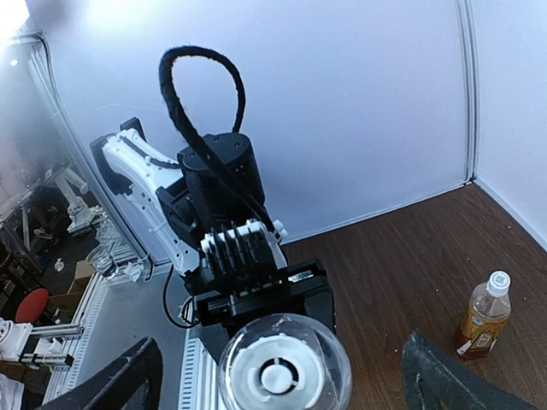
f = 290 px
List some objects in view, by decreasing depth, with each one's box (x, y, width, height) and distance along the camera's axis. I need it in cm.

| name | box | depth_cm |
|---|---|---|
| cardboard box | [50, 261, 45, 57] | 132.5 |
| plastic bottle | [455, 271, 56, 89] | 29.4 |

